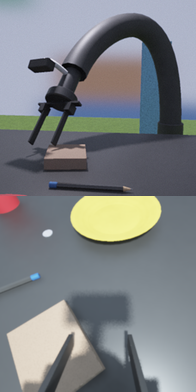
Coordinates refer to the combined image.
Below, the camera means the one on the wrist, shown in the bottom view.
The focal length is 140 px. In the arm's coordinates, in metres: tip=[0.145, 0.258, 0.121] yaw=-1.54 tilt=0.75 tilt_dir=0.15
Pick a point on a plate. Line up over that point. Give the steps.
Plate: pixel (115, 216)
Spot straight below the gripper: (104, 344)
Gap right in the picture ≈ 0.019 m
Gap up in the picture ≈ 0.280 m
Picture right, in the arm's axes = (cos(yaw), sin(yaw)) = (cos(-1.54), sin(-1.54)) = (0.031, -1.000)
Picture up, in the arm's axes = (-sin(yaw), cos(yaw)) = (1.000, 0.031)
Move = gap right × picture right + gap up × picture up = 0.019 × (0.031, -1.000) + 0.280 × (1.000, 0.031) = (0.281, -0.010) m
Target = tip + move = (0.145, 0.258) + (0.281, -0.010) = (0.426, 0.248) m
Length of the move = √(0.281² + (-0.010)²) = 0.281 m
Lined up before moving (within 0.02 m)? 0.281 ≥ 0.02, so no
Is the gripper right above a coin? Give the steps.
Coin: pixel (47, 233)
Spot straight below the gripper: (104, 344)
Gap right in the picture ≈ -0.137 m
Gap up in the picture ≈ 0.241 m
Picture right, in the arm's axes = (cos(yaw), sin(yaw)) = (cos(-1.54), sin(-1.54)) = (0.031, -1.000)
Picture up, in the arm's axes = (-sin(yaw), cos(yaw)) = (1.000, 0.031)
Move = gap right × picture right + gap up × picture up = -0.137 × (0.031, -1.000) + 0.241 × (1.000, 0.031) = (0.237, 0.144) m
Target = tip + move = (0.145, 0.258) + (0.237, 0.144) = (0.382, 0.402) m
Length of the move = √(0.237² + 0.144²) = 0.277 m
Lined up (within 0.02 m)? 0.277 ≥ 0.02, so no
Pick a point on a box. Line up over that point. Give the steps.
Box: pixel (45, 345)
Spot straight below the gripper: (104, 344)
Gap right in the picture ≈ -0.071 m
Gap up in the picture ≈ -0.005 m
Picture right, in the arm's axes = (cos(yaw), sin(yaw)) = (cos(-1.54), sin(-1.54)) = (0.031, -1.000)
Picture up, in the arm's axes = (-sin(yaw), cos(yaw)) = (1.000, 0.031)
Move = gap right × picture right + gap up × picture up = -0.071 × (0.031, -1.000) + (-0.005) × (1.000, 0.031) = (-0.007, 0.071) m
Target = tip + move = (0.145, 0.258) + (-0.007, 0.071) = (0.138, 0.329) m
Length of the move = √((-0.007)² + 0.071²) = 0.071 m
Lined up before moving (within 0.02 m)? 0.071 ≥ 0.02, so no
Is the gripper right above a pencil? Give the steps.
Pencil: pixel (0, 290)
Spot straight below the gripper: (104, 344)
Gap right in the picture ≈ -0.183 m
Gap up in the picture ≈ 0.090 m
Picture right, in the arm's axes = (cos(yaw), sin(yaw)) = (cos(-1.54), sin(-1.54)) = (0.031, -1.000)
Picture up, in the arm's axes = (-sin(yaw), cos(yaw)) = (1.000, 0.031)
Move = gap right × picture right + gap up × picture up = -0.183 × (0.031, -1.000) + 0.090 × (1.000, 0.031) = (0.084, 0.186) m
Target = tip + move = (0.145, 0.258) + (0.084, 0.186) = (0.229, 0.444) m
Length of the move = √(0.084² + 0.186²) = 0.204 m
Lined up (within 0.02 m)? 0.204 ≥ 0.02, so no
